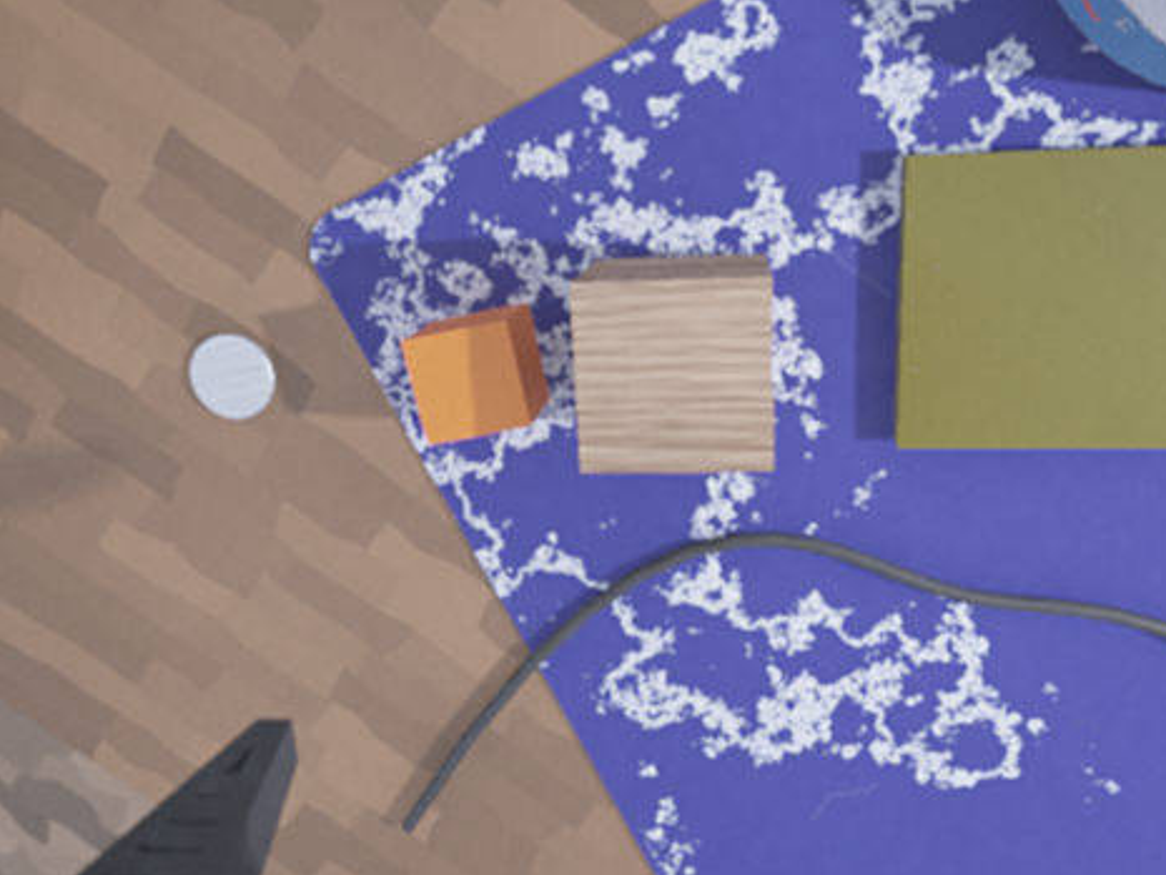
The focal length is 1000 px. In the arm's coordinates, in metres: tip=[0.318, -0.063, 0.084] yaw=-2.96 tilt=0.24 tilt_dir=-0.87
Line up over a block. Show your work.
Block: at (673, 364)
Going straight down, the gripper lands at: (744, 443)
Error right in the image ≈ -0.015 m
Error up in the image ≈ 0.026 m
Image right, in the arm's axes = (cos(yaw), sin(yaw)) = (cos(-2.96), sin(-2.96)) = (-0.984, -0.181)
Image up, in the arm's axes = (-sin(yaw), cos(yaw)) = (0.181, -0.984)
Move = error right × image right + error up × image up = -0.015 × (-0.984, -0.181) + 0.026 × (0.181, -0.984) = (0.019, -0.023) m
Goal = tip + move = (0.318, -0.063) + (0.019, -0.023) = (0.337, -0.086) m
Distance to move = √(0.019² + (-0.023)²) = 0.030 m
Lined up already (within 0.02 m)? 0.030 ≥ 0.02, so no
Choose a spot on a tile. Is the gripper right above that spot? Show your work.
Tile: at (1059, 297)
Going straight down, the gripper lands at: (744, 443)
Error right in the image ≈ 0.061 m
Error up in the image ≈ 0.037 m
Image right, in the arm's axes = (cos(yaw), sin(yaw)) = (cos(-2.96), sin(-2.96)) = (-0.984, -0.181)
Image up, in the arm's axes = (-sin(yaw), cos(yaw)) = (0.181, -0.984)
Move = error right × image right + error up × image up = 0.061 × (-0.984, -0.181) + 0.037 × (0.181, -0.984) = (-0.053, -0.047) m
Goal = tip + move = (0.318, -0.063) + (-0.053, -0.047) = (0.265, -0.110) m
Distance to move = √((-0.053)² + (-0.047)²) = 0.071 m
Lined up (within 0.02 m)? 0.071 ≥ 0.02, so no
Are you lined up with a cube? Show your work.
Cube: at (477, 374)
Going straight down, the gripper lands at: (744, 443)
Error right in the image ≈ -0.055 m
Error up in the image ≈ 0.018 m
Image right, in the arm's axes = (cos(yaw), sin(yaw)) = (cos(-2.96), sin(-2.96)) = (-0.984, -0.181)
Image up, in the arm's axes = (-sin(yaw), cos(yaw)) = (0.181, -0.984)
Move = error right × image right + error up × image up = -0.055 × (-0.984, -0.181) + 0.018 × (0.181, -0.984) = (0.057, -0.008) m
Goal = tip + move = (0.318, -0.063) + (0.057, -0.008) = (0.375, -0.071) m
Distance to move = √(0.057² + (-0.008)²) = 0.058 m
Lined up (within 0.02 m)? 0.058 ≥ 0.02, so no
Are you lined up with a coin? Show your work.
Coin: at (231, 374)
Going straight down, the gripper lands at: (744, 443)
Error right in the image ≈ -0.119 m
Error up in the image ≈ 0.011 m
Image right, in the arm's axes = (cos(yaw), sin(yaw)) = (cos(-2.96), sin(-2.96)) = (-0.984, -0.181)
Image up, in the arm's axes = (-sin(yaw), cos(yaw)) = (0.181, -0.984)
Move = error right × image right + error up × image up = -0.119 × (-0.984, -0.181) + 0.011 × (0.181, -0.984) = (0.119, 0.011) m
Goal = tip + move = (0.318, -0.063) + (0.119, 0.011) = (0.437, -0.052) m
Distance to move = √(0.119² + 0.011²) = 0.120 m
Lined up (within 0.02 m)? 0.120 ≥ 0.02, so no
